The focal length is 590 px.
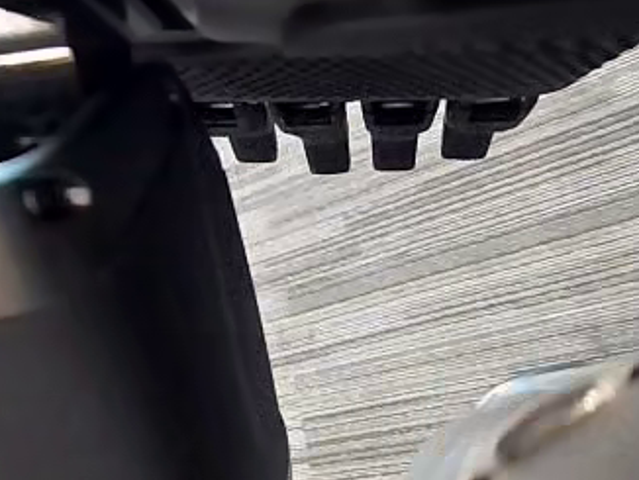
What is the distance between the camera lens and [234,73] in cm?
7.6

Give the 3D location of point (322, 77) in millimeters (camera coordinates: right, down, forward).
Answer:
(0, -22, 78)

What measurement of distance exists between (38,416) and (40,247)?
15 millimetres

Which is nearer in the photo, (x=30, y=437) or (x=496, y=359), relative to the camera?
(x=30, y=437)

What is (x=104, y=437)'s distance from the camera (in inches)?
2.09

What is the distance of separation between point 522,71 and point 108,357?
6.2cm

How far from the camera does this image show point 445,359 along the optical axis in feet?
2.02

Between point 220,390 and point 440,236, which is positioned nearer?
point 220,390

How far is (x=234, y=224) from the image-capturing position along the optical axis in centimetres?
7.6

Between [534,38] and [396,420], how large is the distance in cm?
61.3

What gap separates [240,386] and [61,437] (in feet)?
0.07

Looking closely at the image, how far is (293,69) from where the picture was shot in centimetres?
7.6

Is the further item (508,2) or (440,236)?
(440,236)

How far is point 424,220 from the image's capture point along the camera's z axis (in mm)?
638

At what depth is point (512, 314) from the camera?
590 millimetres

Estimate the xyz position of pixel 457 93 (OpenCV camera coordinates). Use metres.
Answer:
(0.020, -0.022, 0.086)

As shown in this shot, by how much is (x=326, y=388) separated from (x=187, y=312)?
2.095 ft

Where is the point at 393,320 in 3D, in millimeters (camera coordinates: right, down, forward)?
(81, 89, 645)

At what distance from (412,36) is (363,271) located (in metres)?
0.60

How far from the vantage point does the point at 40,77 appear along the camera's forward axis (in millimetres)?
56

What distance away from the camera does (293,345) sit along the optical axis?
2.287 feet
